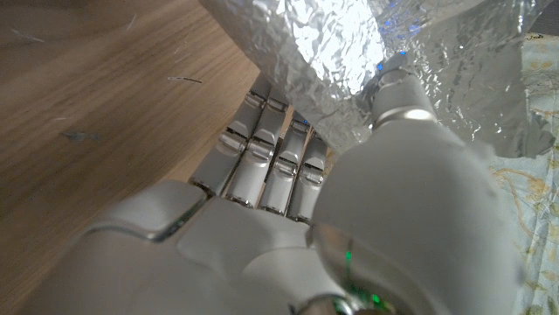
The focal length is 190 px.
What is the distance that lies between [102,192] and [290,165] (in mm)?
216

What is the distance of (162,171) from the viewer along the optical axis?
0.247 m

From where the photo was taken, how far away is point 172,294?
0.046 m

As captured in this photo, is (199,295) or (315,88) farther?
(315,88)

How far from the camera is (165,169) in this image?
9.78 inches

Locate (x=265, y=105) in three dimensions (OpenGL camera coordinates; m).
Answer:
(-0.011, 0.033, -0.119)

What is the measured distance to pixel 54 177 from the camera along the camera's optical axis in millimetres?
171

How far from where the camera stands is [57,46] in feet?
0.463

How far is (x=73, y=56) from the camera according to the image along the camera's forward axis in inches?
5.86

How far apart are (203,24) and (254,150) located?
0.586 feet

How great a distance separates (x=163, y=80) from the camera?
0.666ft

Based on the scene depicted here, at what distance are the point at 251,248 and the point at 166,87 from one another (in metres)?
0.212

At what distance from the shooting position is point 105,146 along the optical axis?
189mm

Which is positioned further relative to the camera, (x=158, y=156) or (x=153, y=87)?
(x=158, y=156)

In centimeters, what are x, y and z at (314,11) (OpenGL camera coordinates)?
(1.3, 5.7, -7.9)

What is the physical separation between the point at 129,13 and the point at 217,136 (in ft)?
0.498

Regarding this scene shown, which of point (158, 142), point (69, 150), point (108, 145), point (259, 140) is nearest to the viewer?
point (259, 140)

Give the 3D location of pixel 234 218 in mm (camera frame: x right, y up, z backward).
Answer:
(-17, -17, -68)

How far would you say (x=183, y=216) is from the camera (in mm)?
64

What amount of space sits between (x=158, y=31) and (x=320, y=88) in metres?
0.179

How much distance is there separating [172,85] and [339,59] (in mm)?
193

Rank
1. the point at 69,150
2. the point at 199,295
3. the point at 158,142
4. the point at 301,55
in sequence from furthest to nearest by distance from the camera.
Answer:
the point at 158,142
the point at 69,150
the point at 301,55
the point at 199,295
